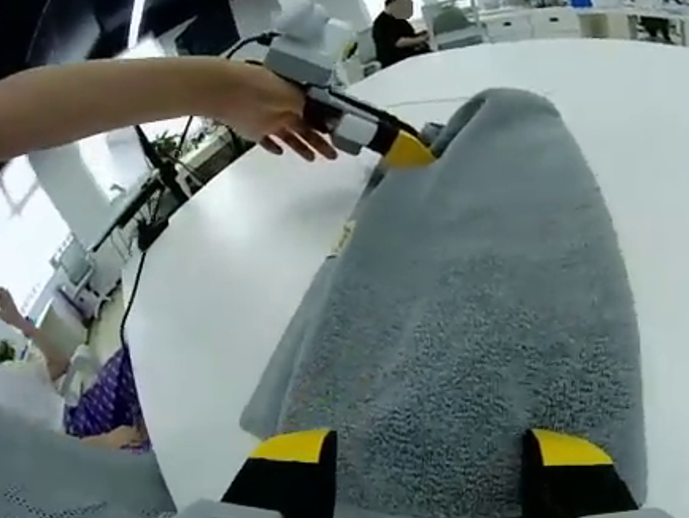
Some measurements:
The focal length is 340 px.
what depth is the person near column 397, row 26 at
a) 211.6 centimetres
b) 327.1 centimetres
a

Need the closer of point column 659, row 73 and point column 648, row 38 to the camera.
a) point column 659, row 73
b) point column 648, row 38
a

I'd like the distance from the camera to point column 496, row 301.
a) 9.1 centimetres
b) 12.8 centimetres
b

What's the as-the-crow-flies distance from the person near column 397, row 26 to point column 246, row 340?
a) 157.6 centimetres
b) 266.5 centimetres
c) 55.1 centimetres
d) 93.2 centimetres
b

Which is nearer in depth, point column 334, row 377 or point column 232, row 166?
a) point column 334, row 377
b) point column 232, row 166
a

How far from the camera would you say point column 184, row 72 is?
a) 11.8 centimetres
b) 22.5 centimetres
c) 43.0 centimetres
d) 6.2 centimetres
b

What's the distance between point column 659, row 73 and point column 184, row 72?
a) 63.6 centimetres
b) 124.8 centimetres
a

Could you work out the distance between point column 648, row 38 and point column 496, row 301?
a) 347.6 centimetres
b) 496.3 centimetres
b

